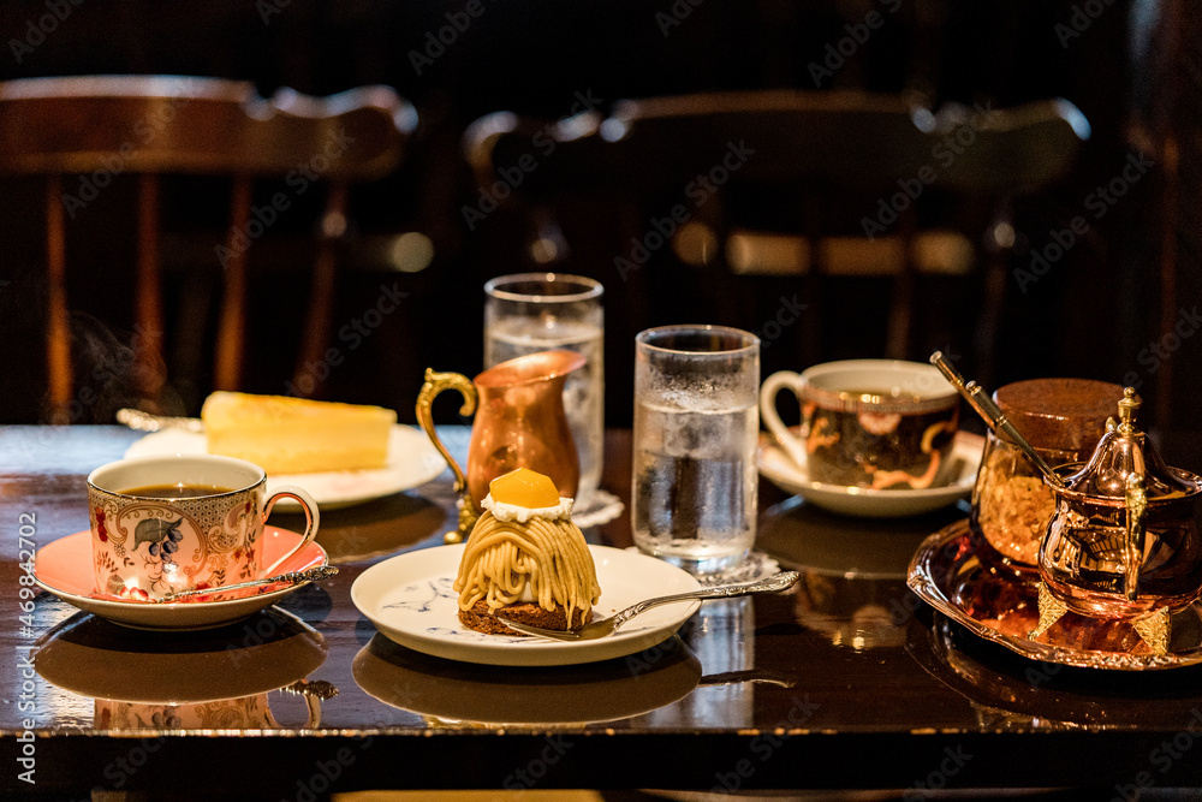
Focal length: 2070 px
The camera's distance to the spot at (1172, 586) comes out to 95.2 cm.
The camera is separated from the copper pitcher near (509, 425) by 114.0 cm.
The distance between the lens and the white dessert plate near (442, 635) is 96.2 cm.
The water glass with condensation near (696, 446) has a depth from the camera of 109.8 cm.
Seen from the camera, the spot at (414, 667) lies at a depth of 96.4 cm.
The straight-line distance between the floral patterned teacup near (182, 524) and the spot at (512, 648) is 17.6 cm.
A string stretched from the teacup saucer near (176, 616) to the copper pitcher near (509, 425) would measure 23.9 cm.
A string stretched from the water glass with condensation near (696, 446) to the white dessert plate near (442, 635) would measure 20.3 cm.
